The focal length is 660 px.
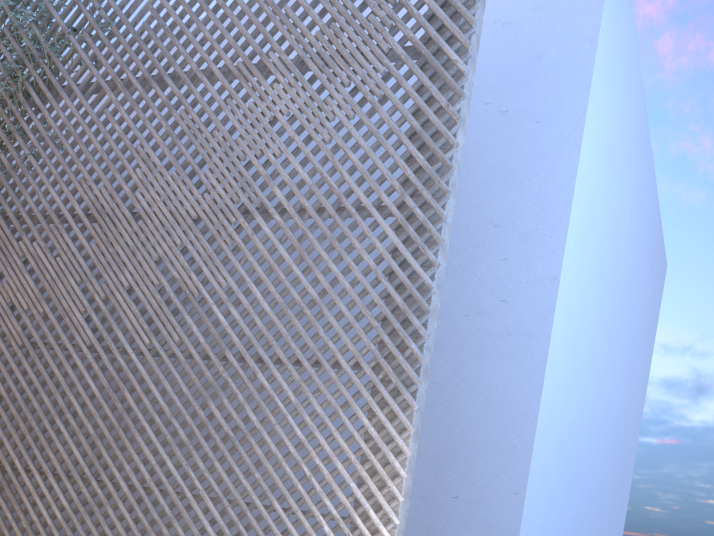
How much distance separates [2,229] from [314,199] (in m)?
2.02

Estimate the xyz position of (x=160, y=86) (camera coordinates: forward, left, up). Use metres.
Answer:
(4.52, 1.11, 0.94)

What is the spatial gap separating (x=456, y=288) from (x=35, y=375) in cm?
263

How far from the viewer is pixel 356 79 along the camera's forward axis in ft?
12.8

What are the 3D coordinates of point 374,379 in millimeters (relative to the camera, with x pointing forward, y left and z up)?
(3264, -80, -500)

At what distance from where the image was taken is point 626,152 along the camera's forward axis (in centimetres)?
571

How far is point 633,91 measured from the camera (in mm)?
5740

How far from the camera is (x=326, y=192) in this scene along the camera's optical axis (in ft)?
12.5

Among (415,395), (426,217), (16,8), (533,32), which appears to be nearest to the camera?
(415,395)

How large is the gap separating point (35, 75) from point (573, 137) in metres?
3.25

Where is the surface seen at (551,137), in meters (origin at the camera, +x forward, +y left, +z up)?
(4.51, -1.16, 0.71)

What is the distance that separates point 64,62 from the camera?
490cm

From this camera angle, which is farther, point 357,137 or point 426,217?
point 357,137

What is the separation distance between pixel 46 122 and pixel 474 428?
10.7 ft

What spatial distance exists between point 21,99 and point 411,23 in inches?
99.2

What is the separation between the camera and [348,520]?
3094 mm

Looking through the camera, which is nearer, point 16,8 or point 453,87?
point 453,87

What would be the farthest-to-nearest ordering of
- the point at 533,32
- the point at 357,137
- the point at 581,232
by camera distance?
the point at 533,32 → the point at 581,232 → the point at 357,137

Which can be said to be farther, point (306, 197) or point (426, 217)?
point (306, 197)

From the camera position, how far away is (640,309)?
23.4 feet

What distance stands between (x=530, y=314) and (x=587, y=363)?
3.79ft

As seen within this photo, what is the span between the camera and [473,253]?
4.47m

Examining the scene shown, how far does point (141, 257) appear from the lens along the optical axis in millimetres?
4083
